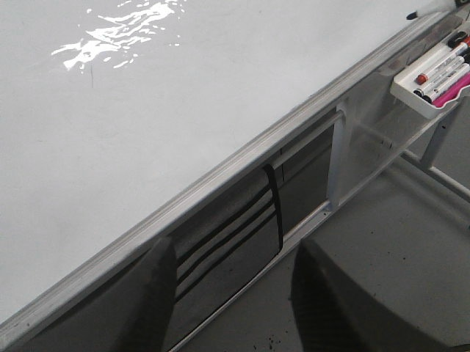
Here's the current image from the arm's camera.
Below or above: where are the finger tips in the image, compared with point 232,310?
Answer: Above.
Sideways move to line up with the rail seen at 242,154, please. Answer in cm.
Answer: Right by 1.1 centimetres.
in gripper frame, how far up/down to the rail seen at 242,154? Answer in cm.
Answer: Down by 4.6 centimetres.
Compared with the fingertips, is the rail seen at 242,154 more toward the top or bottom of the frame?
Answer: Top.
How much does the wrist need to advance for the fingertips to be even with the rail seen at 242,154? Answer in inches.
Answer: About 9.3 inches.
